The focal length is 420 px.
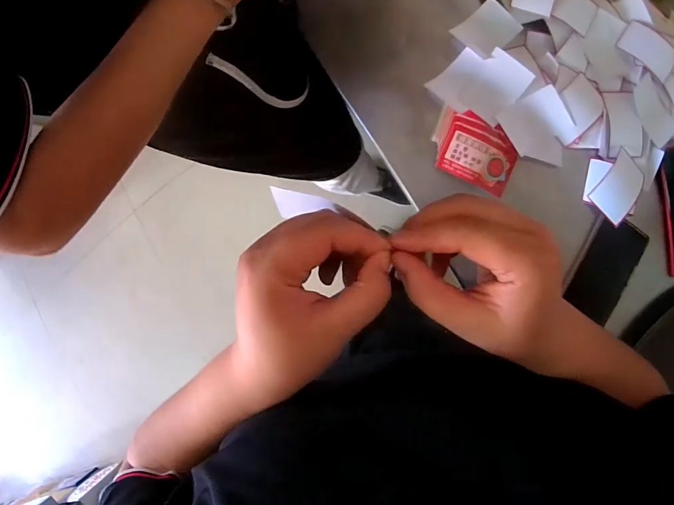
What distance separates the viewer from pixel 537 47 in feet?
1.312

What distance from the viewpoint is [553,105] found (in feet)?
1.275

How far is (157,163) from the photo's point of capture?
5.096 feet

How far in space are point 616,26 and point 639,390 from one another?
438 mm

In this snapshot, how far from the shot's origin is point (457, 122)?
422 millimetres

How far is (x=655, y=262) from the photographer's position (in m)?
0.404

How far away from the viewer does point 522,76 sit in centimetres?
38.8

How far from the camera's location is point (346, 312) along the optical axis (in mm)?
209

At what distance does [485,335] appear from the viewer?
0.213 metres

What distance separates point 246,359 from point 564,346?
0.189 meters

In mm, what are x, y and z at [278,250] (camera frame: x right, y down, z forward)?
(-29, -1, 204)

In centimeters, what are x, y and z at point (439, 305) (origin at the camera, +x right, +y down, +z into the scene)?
(5.4, 2.8, 21.5)

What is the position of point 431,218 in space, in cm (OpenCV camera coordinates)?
(5.1, -1.8, 21.7)

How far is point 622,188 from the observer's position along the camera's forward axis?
397 millimetres
